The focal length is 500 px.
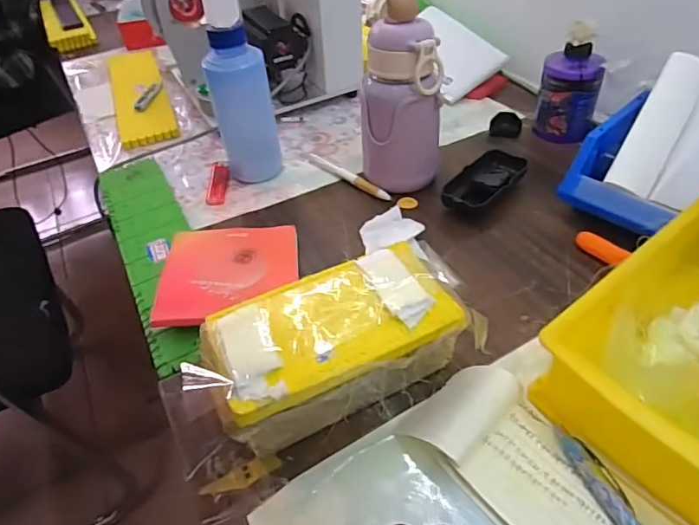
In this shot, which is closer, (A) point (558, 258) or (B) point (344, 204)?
(A) point (558, 258)

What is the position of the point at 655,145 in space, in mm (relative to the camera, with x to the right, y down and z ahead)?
(301, -117, 492)

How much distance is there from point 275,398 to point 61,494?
0.95m

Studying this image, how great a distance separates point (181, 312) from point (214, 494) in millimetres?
149

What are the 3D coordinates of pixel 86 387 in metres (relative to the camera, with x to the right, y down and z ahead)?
(-0.615, 0.290, 1.154)

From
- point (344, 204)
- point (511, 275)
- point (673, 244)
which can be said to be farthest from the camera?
point (344, 204)

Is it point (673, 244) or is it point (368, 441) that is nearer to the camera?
point (368, 441)

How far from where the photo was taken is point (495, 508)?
315mm

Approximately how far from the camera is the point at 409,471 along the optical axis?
0.33 metres

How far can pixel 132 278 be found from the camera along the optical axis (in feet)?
1.57

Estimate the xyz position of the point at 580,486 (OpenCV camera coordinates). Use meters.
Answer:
(0.143, 0.139, 0.323)

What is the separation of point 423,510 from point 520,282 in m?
0.22

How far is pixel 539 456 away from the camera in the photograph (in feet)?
1.11

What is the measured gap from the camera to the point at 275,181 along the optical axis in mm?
597

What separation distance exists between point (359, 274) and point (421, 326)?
58 mm

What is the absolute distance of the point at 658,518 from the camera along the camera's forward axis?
12.03 inches

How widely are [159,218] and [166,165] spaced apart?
11.7 centimetres

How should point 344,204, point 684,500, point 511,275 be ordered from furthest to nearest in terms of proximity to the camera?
point 344,204
point 511,275
point 684,500

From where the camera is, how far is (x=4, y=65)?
121.6 cm

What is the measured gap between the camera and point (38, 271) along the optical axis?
87.8 cm

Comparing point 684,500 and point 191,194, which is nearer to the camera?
point 684,500

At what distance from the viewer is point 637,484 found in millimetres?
317

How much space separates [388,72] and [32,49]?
1225 millimetres
